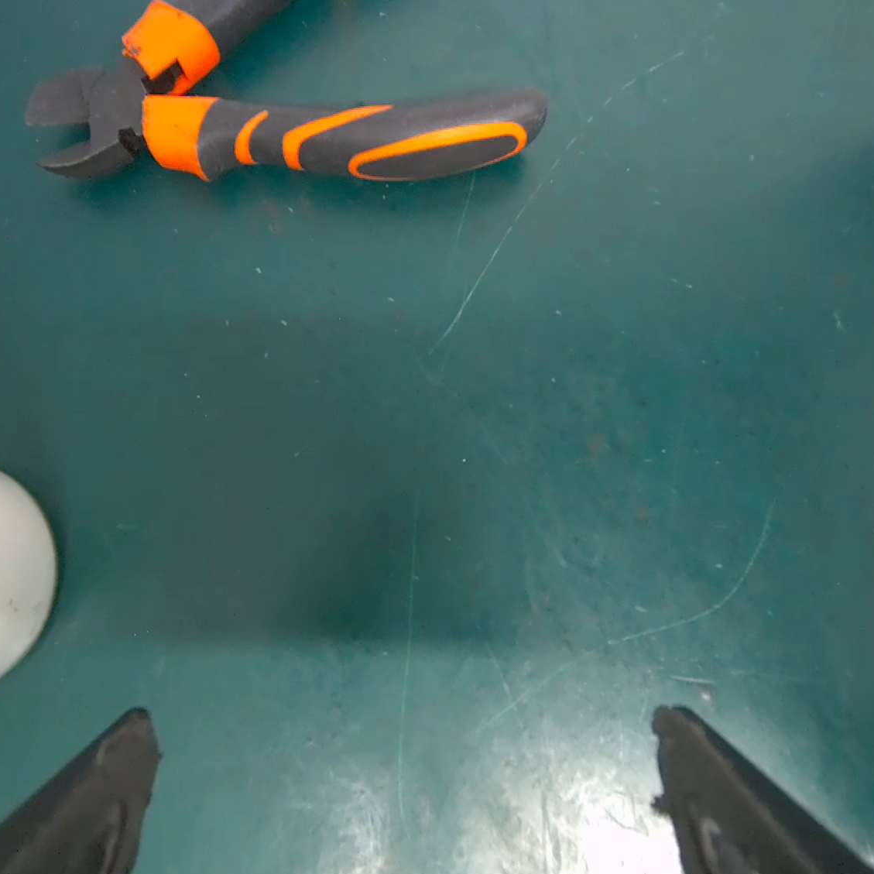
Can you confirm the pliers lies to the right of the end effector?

yes

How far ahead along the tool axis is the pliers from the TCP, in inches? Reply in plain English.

4.2in ahead.

